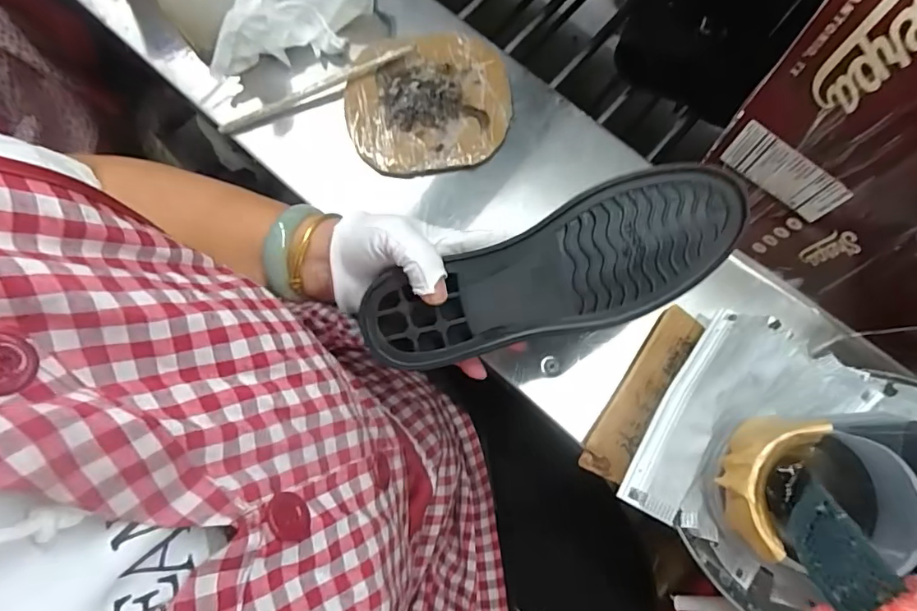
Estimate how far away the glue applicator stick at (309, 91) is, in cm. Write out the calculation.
Edges: (224, 133), (412, 48)
Physical size ≈ 19.5 cm
Apparent size = sqrt((412 - 224)^2 + (133 - 48)^2) = 206 px
Focal length ≈ 510 px
Distance from the camera = focal length * physical size / apparent size = 510 * 19.5 / 206 = 48.3 cm
